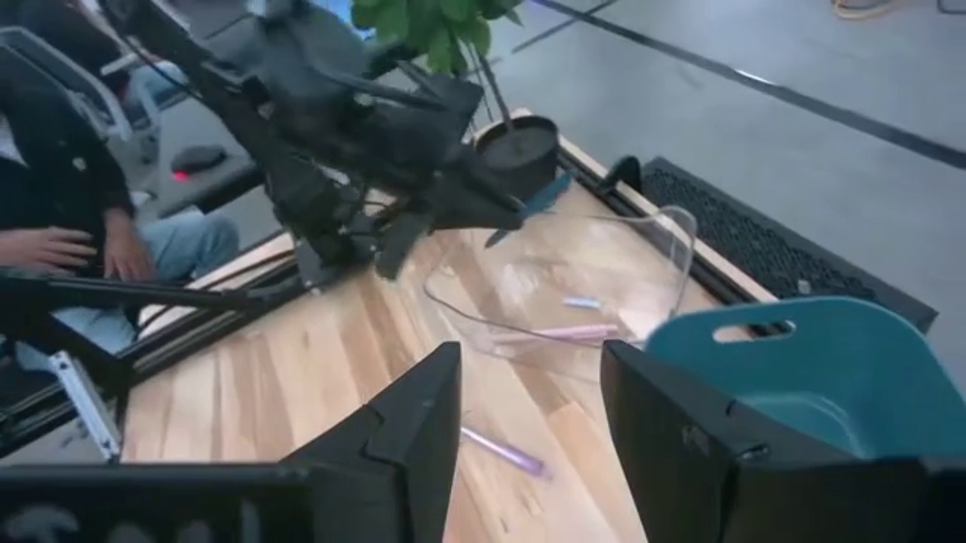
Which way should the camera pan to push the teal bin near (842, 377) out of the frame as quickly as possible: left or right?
left
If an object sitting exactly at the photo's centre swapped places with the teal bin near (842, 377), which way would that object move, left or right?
right
